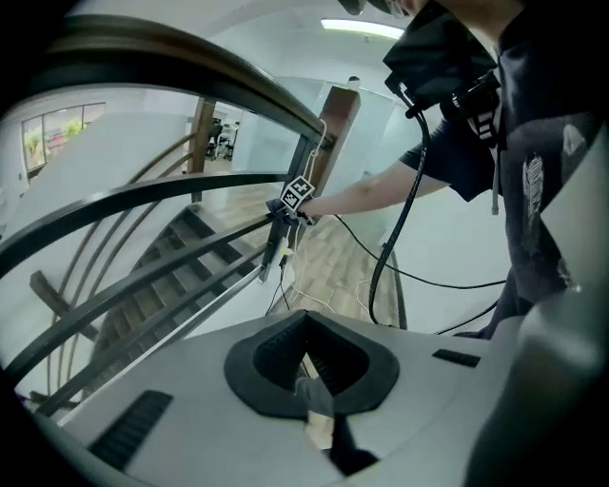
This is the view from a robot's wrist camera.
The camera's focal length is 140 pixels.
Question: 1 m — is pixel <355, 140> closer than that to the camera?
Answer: No

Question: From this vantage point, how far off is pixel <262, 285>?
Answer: 0.84 m

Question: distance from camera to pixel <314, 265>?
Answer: 1.35 m

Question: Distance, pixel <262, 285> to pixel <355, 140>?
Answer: 2.32 m

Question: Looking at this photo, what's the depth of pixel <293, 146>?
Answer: 2.31 m

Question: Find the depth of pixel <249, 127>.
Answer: 2.37 m

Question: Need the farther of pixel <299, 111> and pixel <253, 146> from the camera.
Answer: Pixel <253, 146>

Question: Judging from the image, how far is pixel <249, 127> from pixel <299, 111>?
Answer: 3.08 m

